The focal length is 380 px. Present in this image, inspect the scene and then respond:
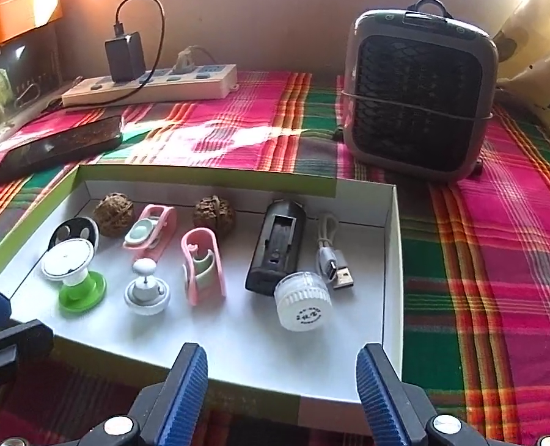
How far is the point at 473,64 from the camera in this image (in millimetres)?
222

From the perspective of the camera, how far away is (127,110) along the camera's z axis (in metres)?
0.449

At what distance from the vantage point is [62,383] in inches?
6.47

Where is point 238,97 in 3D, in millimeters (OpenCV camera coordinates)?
(-46, -157, 451)

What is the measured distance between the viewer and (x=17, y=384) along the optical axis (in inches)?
6.34

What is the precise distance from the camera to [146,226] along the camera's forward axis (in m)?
0.223

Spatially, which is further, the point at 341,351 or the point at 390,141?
the point at 390,141

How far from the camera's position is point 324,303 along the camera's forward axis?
0.173 metres

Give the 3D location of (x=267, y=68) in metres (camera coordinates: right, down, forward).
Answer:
(-0.012, -0.246, 0.563)

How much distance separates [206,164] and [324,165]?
0.101m

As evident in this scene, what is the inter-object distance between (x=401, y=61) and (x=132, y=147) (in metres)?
0.262

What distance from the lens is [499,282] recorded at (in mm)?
210

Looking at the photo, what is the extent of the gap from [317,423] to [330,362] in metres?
0.040

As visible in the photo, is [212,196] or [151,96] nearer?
[212,196]

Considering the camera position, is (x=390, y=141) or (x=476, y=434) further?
(x=390, y=141)

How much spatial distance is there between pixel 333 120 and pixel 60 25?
1.885 feet

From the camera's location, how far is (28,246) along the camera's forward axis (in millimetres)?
221
